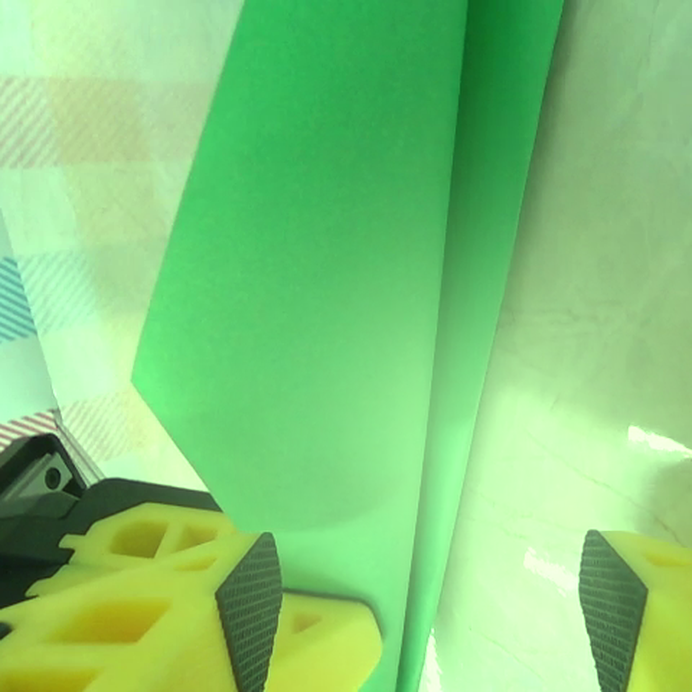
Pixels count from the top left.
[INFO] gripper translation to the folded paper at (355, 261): Left by 1 cm; up by 5 cm; forward by 1 cm.
